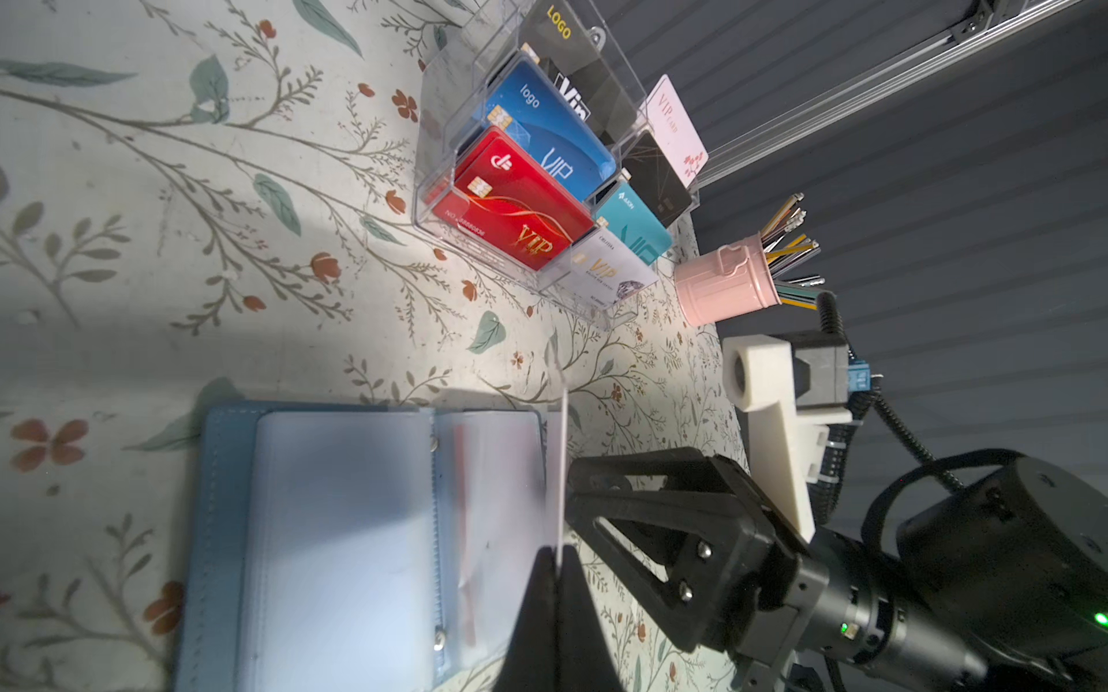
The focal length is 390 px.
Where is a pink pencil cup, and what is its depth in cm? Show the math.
Pixel: (725, 284)
Opposite edges: (713, 251), (734, 316)
Size in the image = √((734 − 713)² + (316 − 251)²) = 68 px
Physical size ≈ 8.6 cm
Depth = focal length × physical size / size in the image = 390 × 8.6 / 68 = 49.3 cm
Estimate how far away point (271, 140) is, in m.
0.153
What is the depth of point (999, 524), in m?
0.154
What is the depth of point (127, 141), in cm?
11.9
